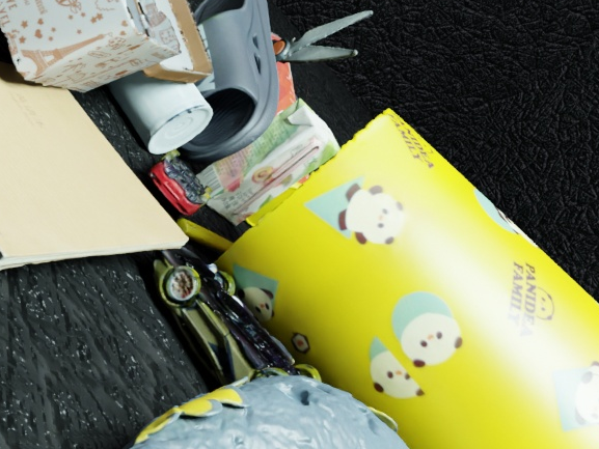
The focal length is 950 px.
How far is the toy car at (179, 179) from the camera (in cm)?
74.9
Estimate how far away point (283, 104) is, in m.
0.932
